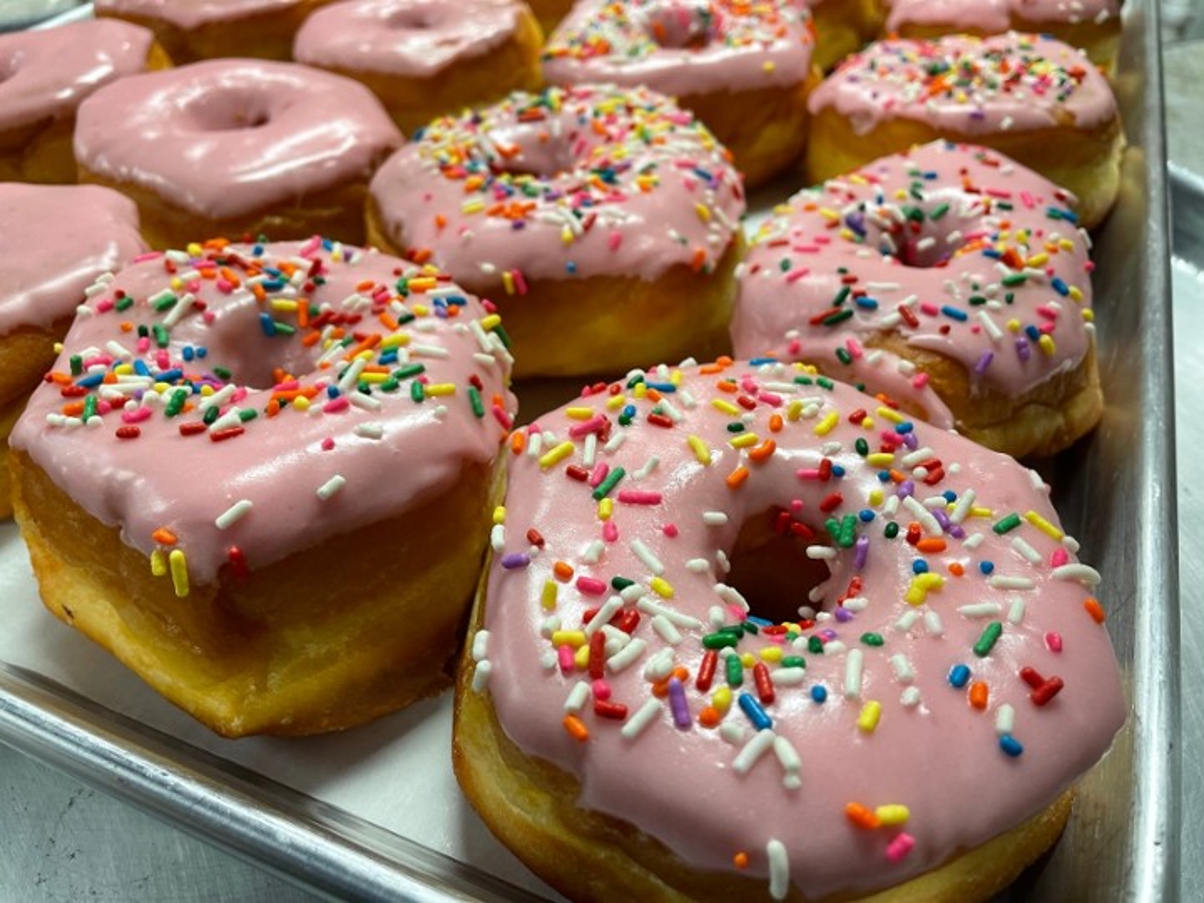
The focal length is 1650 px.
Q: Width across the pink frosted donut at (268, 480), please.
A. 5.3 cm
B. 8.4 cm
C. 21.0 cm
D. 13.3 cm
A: B. 8.4 cm
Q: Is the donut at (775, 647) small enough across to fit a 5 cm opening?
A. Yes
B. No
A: B. No
